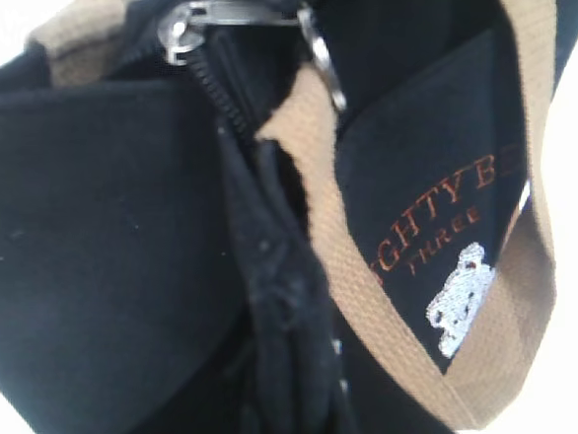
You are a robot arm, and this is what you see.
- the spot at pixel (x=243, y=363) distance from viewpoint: 0.085 m
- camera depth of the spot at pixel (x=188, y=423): 0.068 m
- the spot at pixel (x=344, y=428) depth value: 0.068 m
